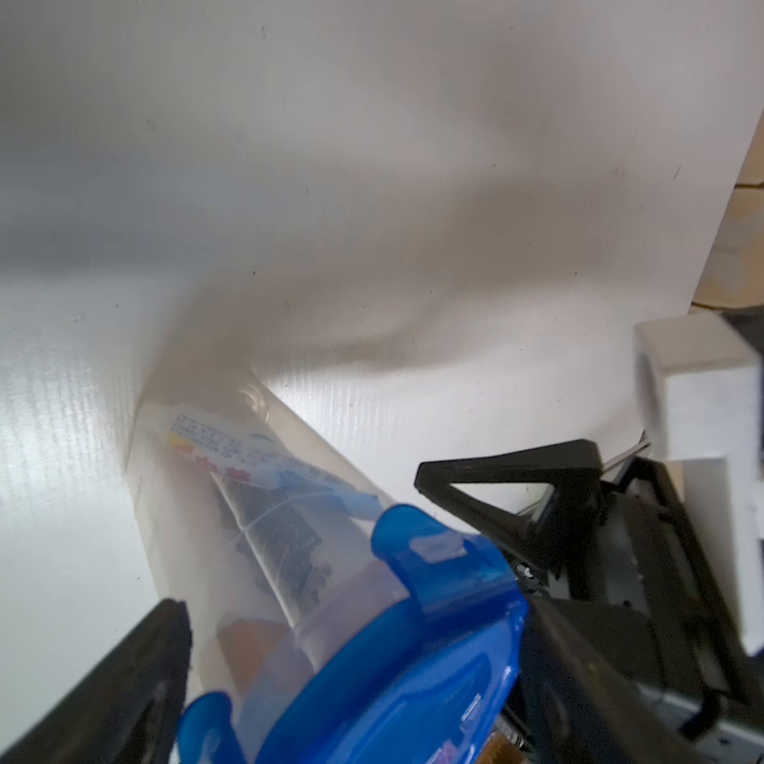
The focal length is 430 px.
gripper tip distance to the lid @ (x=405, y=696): 26 millimetres
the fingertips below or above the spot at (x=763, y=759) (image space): above
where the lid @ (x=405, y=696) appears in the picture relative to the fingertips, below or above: below
